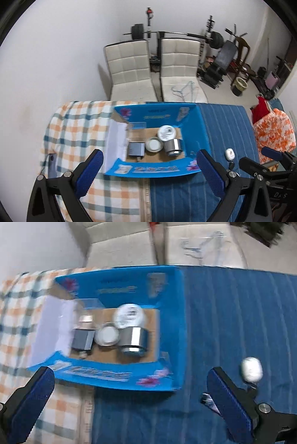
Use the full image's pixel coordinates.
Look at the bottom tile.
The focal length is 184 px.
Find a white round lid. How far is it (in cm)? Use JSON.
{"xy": [130, 315], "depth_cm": 42.7}
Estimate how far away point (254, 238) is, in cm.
131.1
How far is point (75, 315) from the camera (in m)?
0.50
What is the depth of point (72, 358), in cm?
45.7
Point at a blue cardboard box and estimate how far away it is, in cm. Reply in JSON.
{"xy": [173, 307], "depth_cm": 36.6}
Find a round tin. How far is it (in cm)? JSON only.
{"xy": [106, 335], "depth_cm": 44.6}
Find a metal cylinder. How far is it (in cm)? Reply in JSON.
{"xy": [134, 339], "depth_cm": 37.3}
